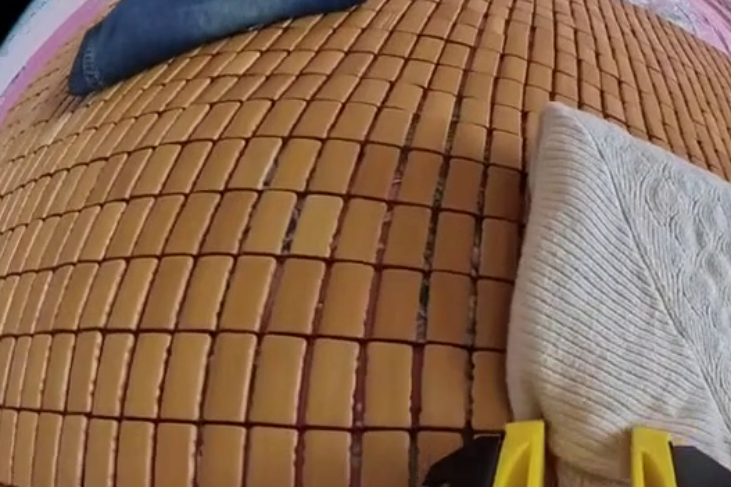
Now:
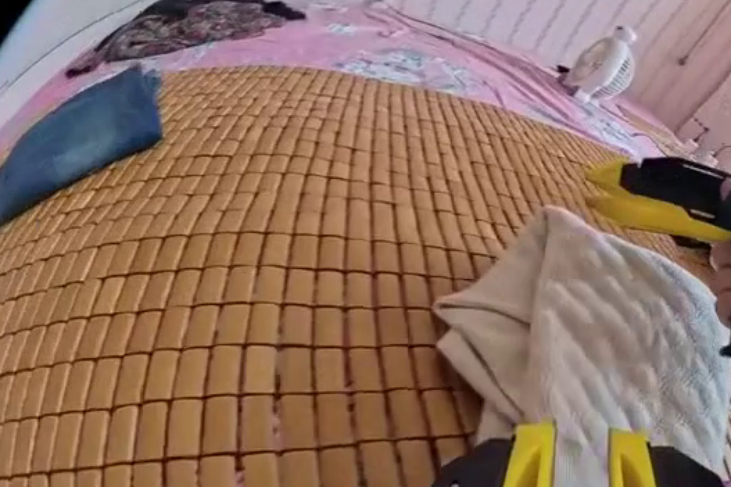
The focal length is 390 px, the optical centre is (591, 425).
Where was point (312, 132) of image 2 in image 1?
[565, 41]
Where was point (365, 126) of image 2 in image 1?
[620, 50]
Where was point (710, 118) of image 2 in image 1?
out of view
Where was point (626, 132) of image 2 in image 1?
out of view
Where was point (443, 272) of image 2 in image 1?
out of view
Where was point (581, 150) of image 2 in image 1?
out of view
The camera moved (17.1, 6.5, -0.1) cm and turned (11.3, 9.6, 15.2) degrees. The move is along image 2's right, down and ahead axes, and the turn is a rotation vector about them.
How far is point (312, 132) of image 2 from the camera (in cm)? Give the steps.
Match in image 1: (565, 41)
Lens distortion: too large to triangulate
Depth: about 31.2 cm
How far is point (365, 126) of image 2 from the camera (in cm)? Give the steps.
Match in image 1: (620, 50)
Lens distortion: too large to triangulate
Depth: about 36.8 cm
